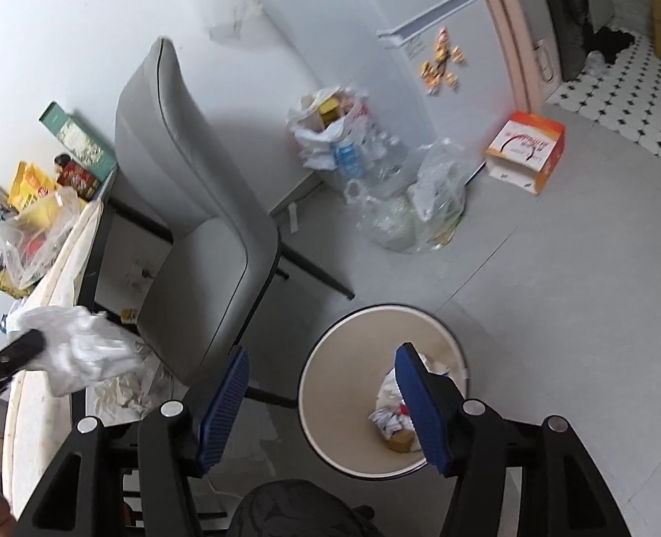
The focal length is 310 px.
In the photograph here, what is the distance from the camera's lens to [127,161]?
2.234ft

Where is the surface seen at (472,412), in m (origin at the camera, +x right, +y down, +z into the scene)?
(0.039, 0.039, 0.071)

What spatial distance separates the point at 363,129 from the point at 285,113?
1.205 feet

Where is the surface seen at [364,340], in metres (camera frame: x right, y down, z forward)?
(0.054, 0.116, 0.480)

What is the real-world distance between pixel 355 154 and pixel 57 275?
0.82 meters

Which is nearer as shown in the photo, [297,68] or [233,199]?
[233,199]

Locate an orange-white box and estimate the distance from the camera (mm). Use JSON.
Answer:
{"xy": [527, 146], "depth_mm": 752}

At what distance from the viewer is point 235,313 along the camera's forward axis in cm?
57.7

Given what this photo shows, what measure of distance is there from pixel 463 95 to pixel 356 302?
0.71 m

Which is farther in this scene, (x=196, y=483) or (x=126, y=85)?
(x=196, y=483)

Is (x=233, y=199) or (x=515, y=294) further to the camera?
(x=515, y=294)

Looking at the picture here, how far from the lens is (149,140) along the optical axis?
24.98 inches

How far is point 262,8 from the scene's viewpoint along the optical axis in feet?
2.12

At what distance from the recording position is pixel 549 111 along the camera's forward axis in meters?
0.88

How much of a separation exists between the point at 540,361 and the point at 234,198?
30.47 inches

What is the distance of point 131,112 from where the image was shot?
59.7 cm

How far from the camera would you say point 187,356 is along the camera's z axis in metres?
0.57

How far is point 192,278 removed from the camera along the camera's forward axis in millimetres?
691

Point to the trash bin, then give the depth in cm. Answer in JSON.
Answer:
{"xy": [349, 342], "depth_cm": 47.0}

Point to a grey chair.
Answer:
(201, 206)
